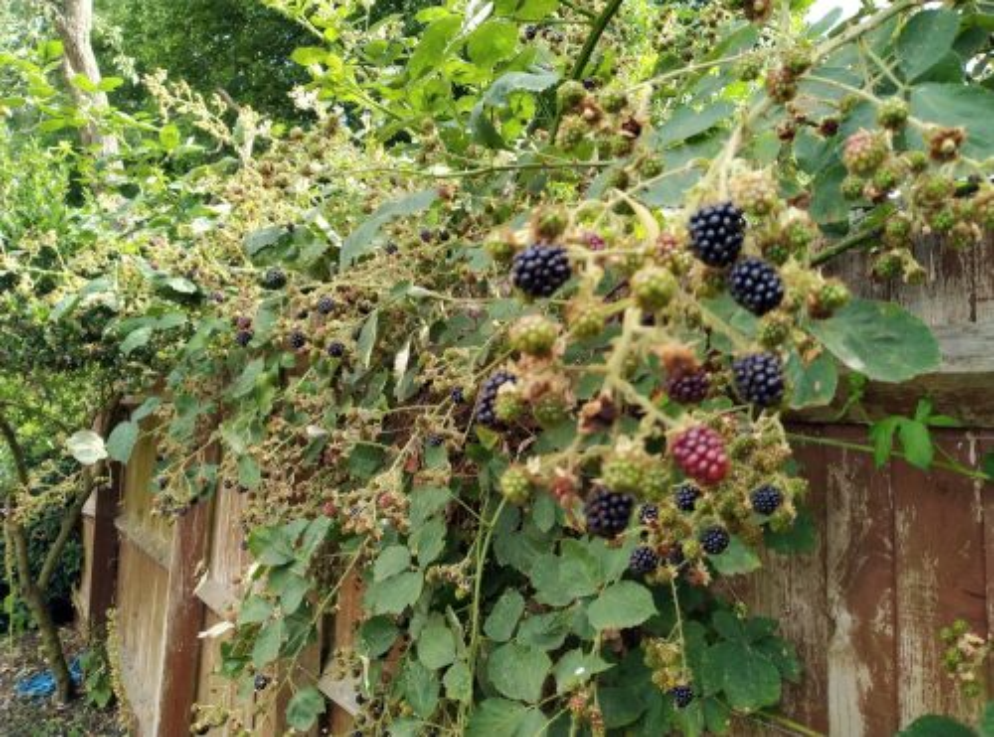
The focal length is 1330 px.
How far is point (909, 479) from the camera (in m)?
0.823
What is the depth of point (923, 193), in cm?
63.3
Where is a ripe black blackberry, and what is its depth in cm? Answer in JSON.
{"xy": [716, 233], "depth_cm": 54.8}
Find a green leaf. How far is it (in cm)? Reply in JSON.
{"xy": [879, 340], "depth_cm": 62.4}
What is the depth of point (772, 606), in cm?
89.5
